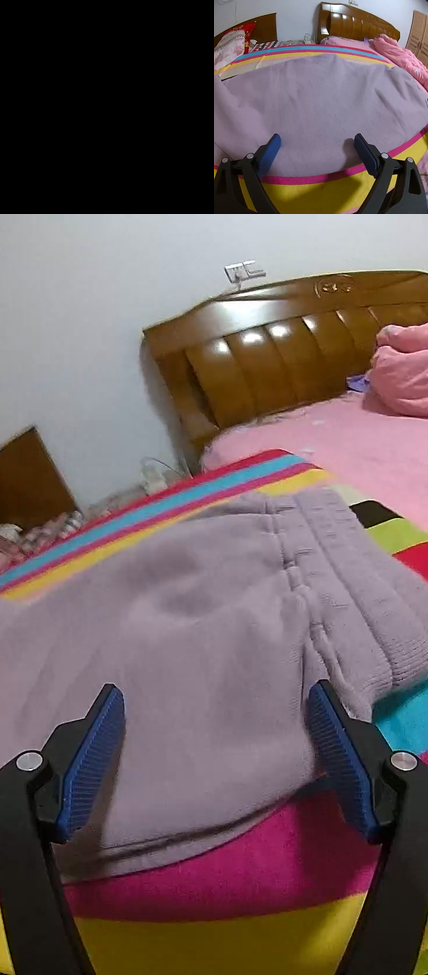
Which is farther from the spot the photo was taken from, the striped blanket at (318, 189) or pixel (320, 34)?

pixel (320, 34)

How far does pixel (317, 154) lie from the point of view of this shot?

about 10.6 cm

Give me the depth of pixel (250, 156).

about 6.5 cm

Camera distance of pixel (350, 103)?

about 16.4 cm

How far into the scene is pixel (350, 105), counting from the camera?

about 16.0 cm

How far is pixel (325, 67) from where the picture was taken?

about 23.4 cm

